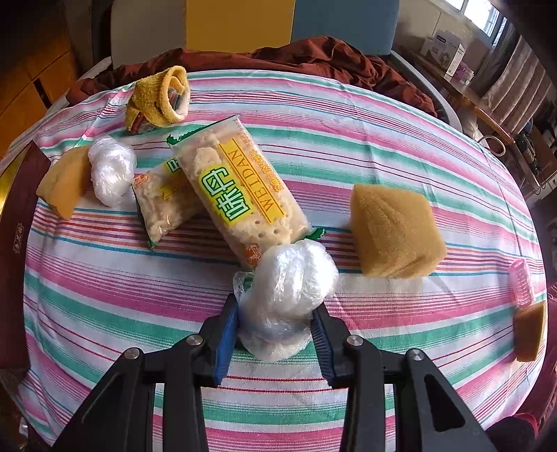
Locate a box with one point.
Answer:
[14,243]

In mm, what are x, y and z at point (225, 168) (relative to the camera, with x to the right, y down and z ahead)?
(-28, -43, 117)

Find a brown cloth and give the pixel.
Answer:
(313, 59)

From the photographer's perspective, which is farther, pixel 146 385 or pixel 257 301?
pixel 257 301

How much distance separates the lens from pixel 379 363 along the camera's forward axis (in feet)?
0.202

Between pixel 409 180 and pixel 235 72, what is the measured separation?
26.8 centimetres

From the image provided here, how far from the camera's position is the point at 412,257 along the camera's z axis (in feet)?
0.363

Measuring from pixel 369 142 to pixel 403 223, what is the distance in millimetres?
123

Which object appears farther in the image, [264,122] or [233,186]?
[264,122]

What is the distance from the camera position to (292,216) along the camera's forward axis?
127mm

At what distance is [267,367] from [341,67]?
0.531 meters

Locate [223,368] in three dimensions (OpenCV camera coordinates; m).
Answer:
(-0.020, 0.050, 0.072)

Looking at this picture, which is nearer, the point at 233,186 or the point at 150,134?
the point at 233,186

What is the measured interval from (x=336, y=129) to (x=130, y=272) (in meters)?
0.226

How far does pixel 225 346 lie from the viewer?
80 mm

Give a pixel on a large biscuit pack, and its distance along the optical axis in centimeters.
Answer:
[240,188], 11.8 centimeters

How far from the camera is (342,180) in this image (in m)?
0.169

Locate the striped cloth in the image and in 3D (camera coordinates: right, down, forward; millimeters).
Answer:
(139,296), at (-89, 35, 117)

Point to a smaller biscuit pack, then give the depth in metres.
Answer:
(163, 201), 0.125 metres

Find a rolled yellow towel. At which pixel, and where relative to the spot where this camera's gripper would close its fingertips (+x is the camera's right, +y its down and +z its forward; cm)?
(159, 97), offset (-9.9, -16.0, 0.3)

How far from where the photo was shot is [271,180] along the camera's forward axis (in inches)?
4.93

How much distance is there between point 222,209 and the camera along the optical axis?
115 mm

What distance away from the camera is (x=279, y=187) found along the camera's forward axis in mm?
126
